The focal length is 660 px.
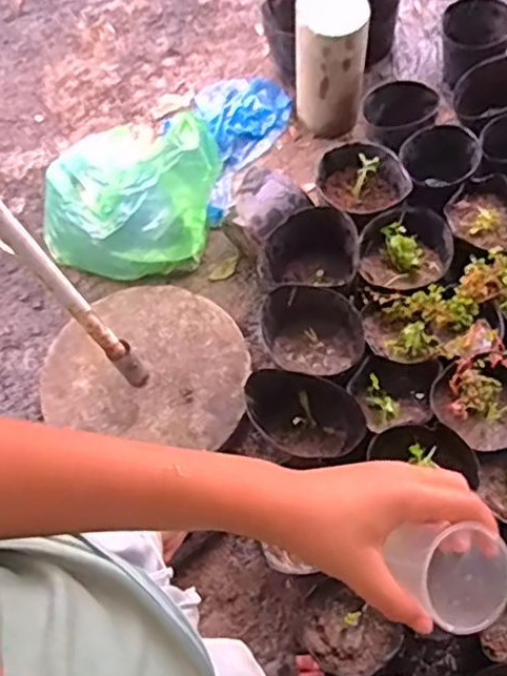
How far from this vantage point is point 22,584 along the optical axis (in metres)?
0.335

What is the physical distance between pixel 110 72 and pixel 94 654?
1.741 meters

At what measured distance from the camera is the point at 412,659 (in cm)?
112.9

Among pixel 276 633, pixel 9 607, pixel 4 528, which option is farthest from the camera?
pixel 276 633

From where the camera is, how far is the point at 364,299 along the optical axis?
1319 millimetres

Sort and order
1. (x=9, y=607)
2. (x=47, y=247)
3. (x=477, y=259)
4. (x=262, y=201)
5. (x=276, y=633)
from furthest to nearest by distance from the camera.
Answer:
1. (x=47, y=247)
2. (x=262, y=201)
3. (x=477, y=259)
4. (x=276, y=633)
5. (x=9, y=607)

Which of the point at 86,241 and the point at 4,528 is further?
the point at 86,241

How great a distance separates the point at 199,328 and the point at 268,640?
2.089 feet

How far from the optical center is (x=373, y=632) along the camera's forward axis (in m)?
1.097

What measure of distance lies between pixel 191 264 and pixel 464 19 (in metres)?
0.890

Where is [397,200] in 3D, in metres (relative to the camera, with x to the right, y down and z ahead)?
(0.311, -0.290, 1.441)

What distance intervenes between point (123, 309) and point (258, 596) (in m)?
0.642

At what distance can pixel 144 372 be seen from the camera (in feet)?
4.327

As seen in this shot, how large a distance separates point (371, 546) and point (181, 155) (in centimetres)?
112.7

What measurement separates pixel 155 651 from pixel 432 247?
1.205 m

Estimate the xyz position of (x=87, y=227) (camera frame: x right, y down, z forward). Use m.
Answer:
(-0.324, -0.212, 1.424)

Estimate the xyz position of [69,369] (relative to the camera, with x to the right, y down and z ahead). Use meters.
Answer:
(-0.365, 0.071, 1.402)

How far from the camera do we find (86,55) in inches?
72.75

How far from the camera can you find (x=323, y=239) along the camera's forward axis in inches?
55.95

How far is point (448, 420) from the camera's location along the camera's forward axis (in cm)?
123.5

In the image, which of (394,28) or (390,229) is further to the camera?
(394,28)

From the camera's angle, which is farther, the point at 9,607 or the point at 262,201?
the point at 262,201

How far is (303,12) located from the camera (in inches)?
56.07
